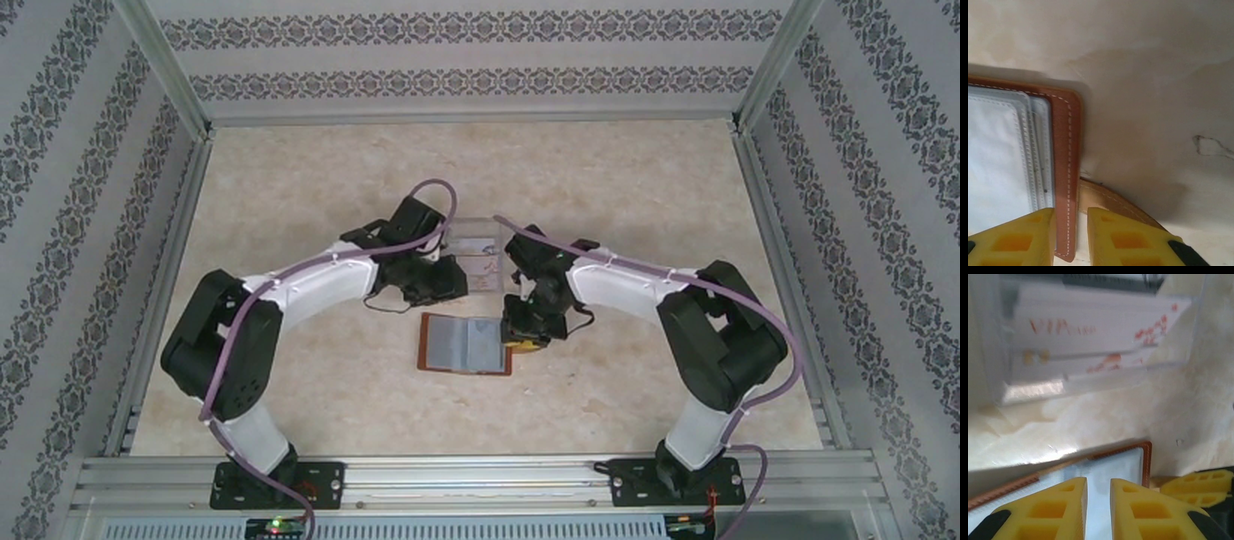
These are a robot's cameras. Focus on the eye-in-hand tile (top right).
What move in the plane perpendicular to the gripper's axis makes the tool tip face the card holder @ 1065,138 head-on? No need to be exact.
0 centimetres to the left and 3 centimetres up.
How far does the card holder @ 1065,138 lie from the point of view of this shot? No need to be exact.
8 centimetres.
